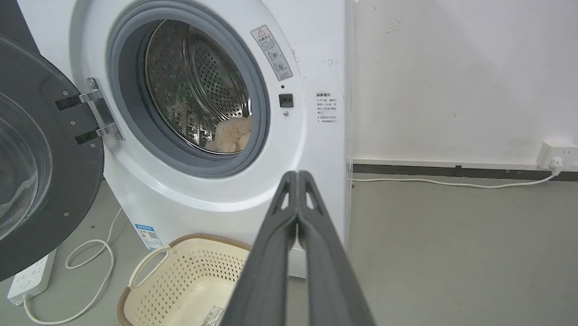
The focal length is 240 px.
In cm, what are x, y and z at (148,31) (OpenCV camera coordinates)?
(-26.3, -24.5, 43.8)

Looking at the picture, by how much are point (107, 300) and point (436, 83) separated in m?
1.195

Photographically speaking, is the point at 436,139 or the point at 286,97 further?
the point at 436,139

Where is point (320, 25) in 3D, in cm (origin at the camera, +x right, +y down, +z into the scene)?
(4.0, -17.8, 30.7)

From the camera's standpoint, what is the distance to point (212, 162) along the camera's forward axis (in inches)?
22.12

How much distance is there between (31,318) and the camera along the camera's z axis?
0.615 m

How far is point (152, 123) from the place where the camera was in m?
0.551

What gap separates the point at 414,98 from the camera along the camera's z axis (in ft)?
2.683

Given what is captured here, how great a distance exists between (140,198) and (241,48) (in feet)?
1.574

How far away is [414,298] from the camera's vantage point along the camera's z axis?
558mm

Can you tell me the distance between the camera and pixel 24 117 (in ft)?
1.319

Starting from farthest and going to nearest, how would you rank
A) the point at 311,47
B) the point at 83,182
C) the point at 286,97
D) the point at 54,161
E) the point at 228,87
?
1. the point at 228,87
2. the point at 83,182
3. the point at 54,161
4. the point at 286,97
5. the point at 311,47

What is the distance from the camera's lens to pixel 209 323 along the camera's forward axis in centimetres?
56.0

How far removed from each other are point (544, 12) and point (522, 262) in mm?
688

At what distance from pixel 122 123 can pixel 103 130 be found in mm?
40

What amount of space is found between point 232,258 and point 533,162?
42.04 inches

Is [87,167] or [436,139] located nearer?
[87,167]

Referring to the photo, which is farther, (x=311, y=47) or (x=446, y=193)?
(x=446, y=193)

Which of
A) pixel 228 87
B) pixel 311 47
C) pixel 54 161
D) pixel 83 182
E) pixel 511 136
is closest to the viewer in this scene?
pixel 311 47

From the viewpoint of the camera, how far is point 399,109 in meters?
0.850

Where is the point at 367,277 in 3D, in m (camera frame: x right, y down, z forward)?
(0.206, 0.301, 0.619)

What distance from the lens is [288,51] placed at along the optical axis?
0.349 m

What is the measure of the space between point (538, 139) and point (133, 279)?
49.83 inches
